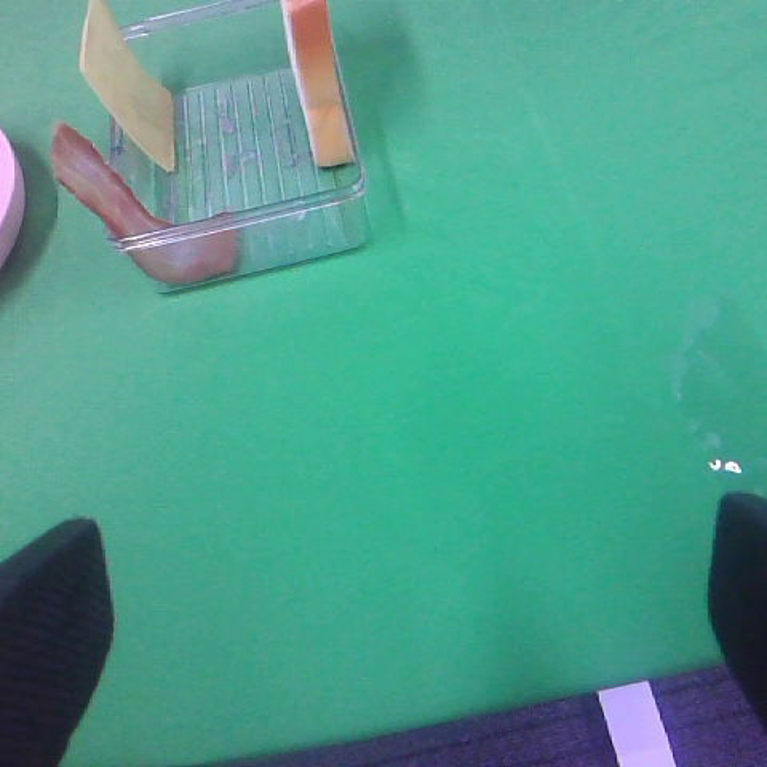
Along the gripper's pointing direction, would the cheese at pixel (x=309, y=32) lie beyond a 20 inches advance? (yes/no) No
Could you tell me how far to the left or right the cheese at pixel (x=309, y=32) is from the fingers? Should be 0.036 metres to the left.
